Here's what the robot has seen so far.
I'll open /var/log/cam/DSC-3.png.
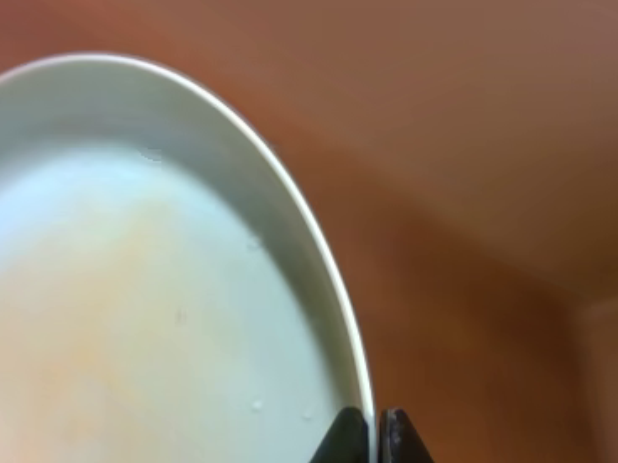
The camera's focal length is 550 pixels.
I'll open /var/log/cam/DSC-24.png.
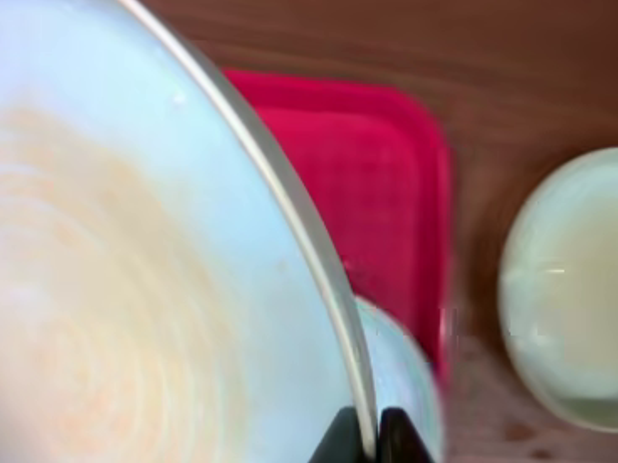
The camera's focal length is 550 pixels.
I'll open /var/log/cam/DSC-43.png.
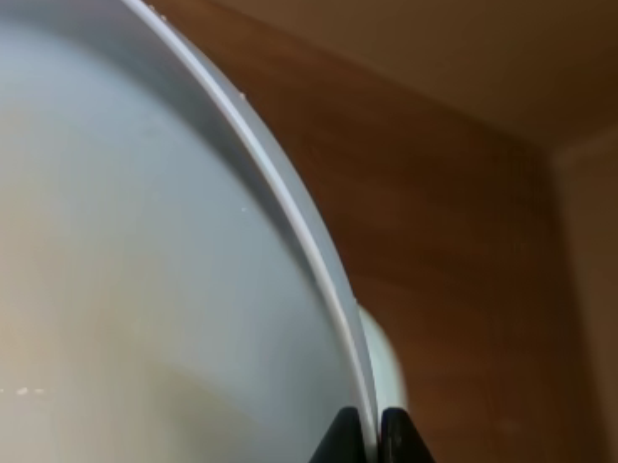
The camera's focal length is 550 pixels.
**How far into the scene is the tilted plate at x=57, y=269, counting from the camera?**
5.0 inches.

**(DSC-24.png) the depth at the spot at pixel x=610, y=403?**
13.7 inches.

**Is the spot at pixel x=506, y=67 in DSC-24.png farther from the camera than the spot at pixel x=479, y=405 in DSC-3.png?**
No.

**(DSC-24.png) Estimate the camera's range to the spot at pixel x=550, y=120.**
13.7 inches.

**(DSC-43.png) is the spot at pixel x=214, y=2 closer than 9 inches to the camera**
No.

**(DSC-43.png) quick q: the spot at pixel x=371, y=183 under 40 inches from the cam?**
Yes.

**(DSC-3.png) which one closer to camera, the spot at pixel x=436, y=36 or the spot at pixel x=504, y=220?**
The spot at pixel x=436, y=36.

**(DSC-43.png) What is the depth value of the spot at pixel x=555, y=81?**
25.5 inches.

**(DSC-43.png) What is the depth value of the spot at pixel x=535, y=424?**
22.9 inches.

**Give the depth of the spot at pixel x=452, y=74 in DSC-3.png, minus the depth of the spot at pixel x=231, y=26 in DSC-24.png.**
7.6 inches.

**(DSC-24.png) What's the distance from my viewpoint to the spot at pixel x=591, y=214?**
13.7 inches.

